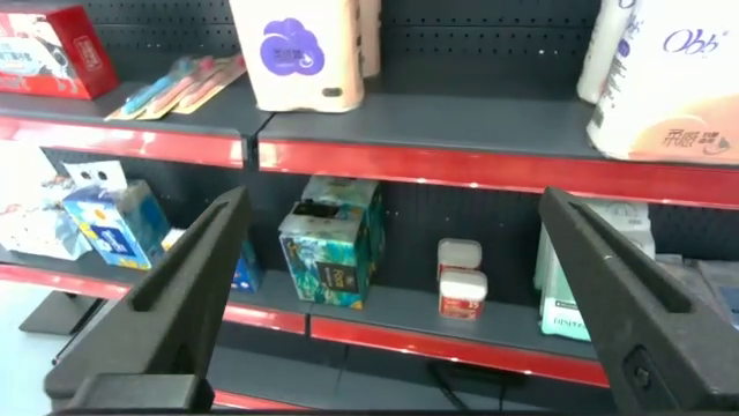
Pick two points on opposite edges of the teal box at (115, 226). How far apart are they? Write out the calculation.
Real span ≈ 16.5 cm
Edges: (92, 244), (154, 198)
Apparent span = √((154 − 92)² + (244 − 198)²) = 77 px
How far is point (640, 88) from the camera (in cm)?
35.3
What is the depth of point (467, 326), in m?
0.69
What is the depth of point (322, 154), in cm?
46.6
